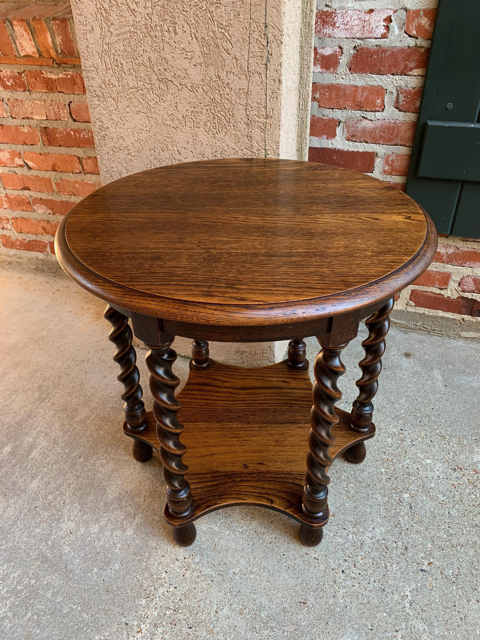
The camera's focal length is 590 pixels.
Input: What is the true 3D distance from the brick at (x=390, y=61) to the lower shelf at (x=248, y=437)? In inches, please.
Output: 42.2
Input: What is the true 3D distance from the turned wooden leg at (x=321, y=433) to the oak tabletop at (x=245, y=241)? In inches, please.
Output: 15.3
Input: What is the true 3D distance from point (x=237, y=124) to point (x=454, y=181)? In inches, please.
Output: 25.5
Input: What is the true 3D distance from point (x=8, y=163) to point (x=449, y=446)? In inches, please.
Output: 70.9
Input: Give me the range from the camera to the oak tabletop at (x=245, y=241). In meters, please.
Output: 1.078
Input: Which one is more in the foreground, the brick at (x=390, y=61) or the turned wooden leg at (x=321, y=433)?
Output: turned wooden leg
